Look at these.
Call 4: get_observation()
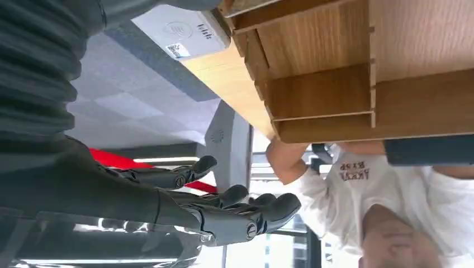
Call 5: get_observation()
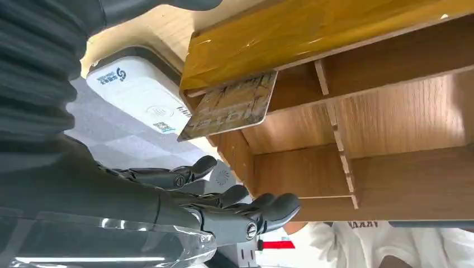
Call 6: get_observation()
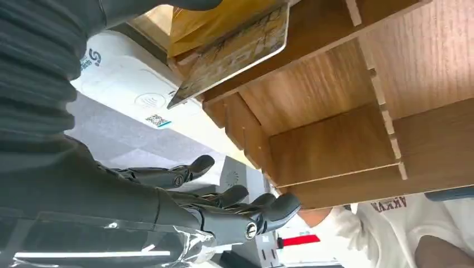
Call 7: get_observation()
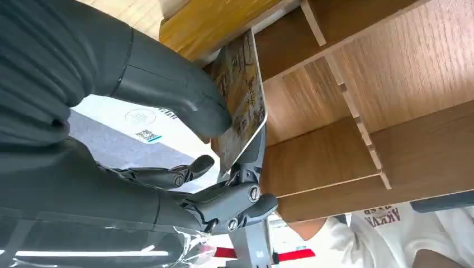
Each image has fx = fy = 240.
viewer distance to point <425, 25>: 6.1 in
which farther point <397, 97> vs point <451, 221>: Point <451, 221>
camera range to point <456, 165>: 6.9 in
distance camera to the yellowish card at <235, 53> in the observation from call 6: 4.1 in
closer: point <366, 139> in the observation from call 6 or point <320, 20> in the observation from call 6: Point <320, 20> in the observation from call 6
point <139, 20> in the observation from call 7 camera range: 7.6 in
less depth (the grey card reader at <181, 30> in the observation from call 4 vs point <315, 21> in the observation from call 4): Point <315, 21> in the observation from call 4
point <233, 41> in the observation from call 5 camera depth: 7.2 in
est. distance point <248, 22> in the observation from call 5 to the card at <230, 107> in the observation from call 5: 3.1 in
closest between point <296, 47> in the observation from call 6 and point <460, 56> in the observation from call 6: Point <296, 47> in the observation from call 6
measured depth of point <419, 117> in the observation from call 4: 9.0 in
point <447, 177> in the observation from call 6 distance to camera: 6.8 in
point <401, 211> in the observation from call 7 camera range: 25.6 in
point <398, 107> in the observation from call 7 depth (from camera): 7.8 in
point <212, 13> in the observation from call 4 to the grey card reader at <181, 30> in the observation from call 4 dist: 1.7 in
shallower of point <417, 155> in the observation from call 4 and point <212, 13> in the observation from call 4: Point <212, 13> in the observation from call 4
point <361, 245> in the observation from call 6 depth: 27.2 in
